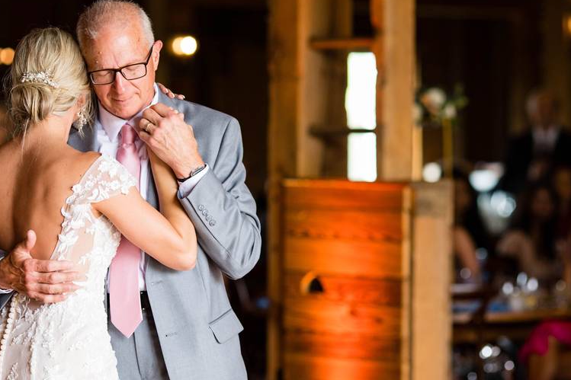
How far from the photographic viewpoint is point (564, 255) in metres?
6.54

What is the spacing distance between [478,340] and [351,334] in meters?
1.62

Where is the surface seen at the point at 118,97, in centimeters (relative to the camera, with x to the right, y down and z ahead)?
(-42, -23, 248)

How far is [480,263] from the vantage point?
6.93 m

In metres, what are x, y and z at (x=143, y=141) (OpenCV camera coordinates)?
(-0.35, -0.12, 2.42)

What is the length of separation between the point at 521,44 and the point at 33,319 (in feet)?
33.6

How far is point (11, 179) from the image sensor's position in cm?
240

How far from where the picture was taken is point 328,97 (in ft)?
15.7

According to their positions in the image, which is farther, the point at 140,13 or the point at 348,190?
the point at 348,190

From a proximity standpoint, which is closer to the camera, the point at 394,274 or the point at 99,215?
the point at 99,215

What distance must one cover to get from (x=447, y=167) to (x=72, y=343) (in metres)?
8.06

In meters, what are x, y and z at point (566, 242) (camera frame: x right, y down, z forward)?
(1.87, 0.35, 6.62)

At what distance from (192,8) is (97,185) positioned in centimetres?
828

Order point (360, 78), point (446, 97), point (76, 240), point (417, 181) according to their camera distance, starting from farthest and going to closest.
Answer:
point (446, 97), point (360, 78), point (417, 181), point (76, 240)

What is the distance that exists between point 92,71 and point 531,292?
429 cm

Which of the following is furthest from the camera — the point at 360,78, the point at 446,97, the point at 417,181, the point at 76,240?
the point at 446,97

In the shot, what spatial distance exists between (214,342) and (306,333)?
6.14 ft

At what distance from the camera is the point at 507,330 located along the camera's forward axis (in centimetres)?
618

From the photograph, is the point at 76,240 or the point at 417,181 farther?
the point at 417,181

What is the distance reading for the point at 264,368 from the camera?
22.7 feet

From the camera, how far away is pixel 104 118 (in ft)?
8.63

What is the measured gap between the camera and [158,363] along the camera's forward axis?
8.45 ft

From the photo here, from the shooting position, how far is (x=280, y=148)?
4579 millimetres
